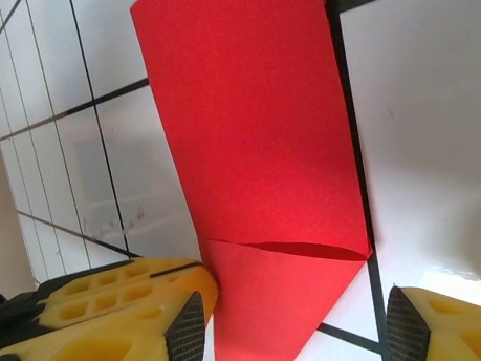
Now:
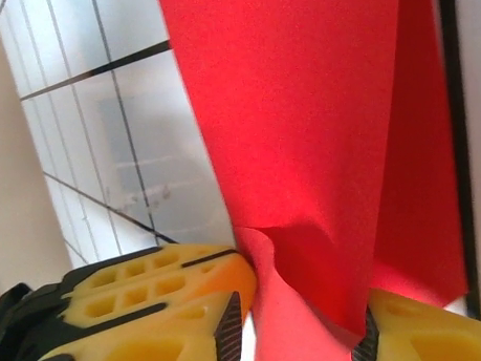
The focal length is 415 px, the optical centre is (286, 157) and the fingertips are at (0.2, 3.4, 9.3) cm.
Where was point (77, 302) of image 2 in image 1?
[51, 308]
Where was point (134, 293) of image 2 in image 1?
[104, 299]
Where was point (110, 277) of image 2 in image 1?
[83, 286]
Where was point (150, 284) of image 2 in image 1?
[120, 292]
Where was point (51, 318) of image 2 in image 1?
[26, 322]
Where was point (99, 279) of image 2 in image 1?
[72, 288]
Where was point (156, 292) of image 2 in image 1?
[125, 298]
